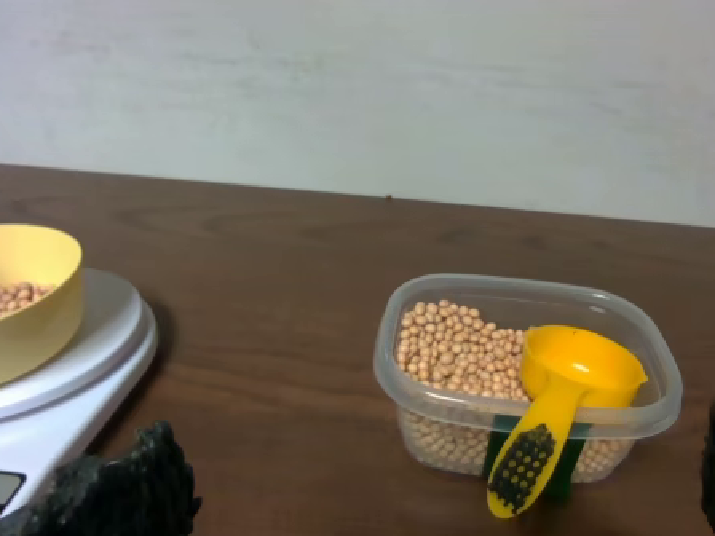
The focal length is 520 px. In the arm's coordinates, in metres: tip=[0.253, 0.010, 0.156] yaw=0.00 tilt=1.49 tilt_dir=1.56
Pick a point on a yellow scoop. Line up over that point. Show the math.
Yellow scoop: pixel (580, 367)
Where the gripper would land: below the picture
Offset right in the picture ≈ 0.090 m
Offset up in the picture ≈ 0.161 m
Picture right, in the arm's axes = (cos(yaw), sin(yaw)) = (cos(0.00), sin(0.00)) = (1.000, 0.000)
Picture up, in the arm's axes = (-sin(yaw), cos(yaw)) = (0.000, 1.000)
Move = offset right × picture right + offset up × picture up = 0.090 × (1.000, 0.000) + 0.161 × (0.000, 1.000) = (0.090, 0.161) m
New position = tip + move = (0.253, 0.010) + (0.090, 0.161) = (0.343, 0.171) m
Distance to move = √(0.090² + 0.161²) = 0.184 m
Already lined up (within 0.02 m)? 0.184 ≥ 0.02, so no
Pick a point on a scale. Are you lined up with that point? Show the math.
Scale: pixel (5, 431)
Where the gripper would land: below the picture
Offset right in the picture ≈ -0.208 m
Offset up in the picture ≈ 0.125 m
Picture right, in the arm's axes = (cos(yaw), sin(yaw)) = (cos(0.00), sin(0.00)) = (1.000, 0.000)
Picture up, in the arm's axes = (-sin(yaw), cos(yaw)) = (0.000, 1.000)
Move = offset right × picture right + offset up × picture up = -0.208 × (1.000, 0.000) + 0.125 × (0.000, 1.000) = (-0.208, 0.125) m
New position = tip + move = (0.253, 0.010) + (-0.208, 0.125) = (0.045, 0.135) m
Distance to move = √((-0.208)² + 0.125²) = 0.243 m
Lined up (within 0.02 m)? 0.243 ≥ 0.02, so no
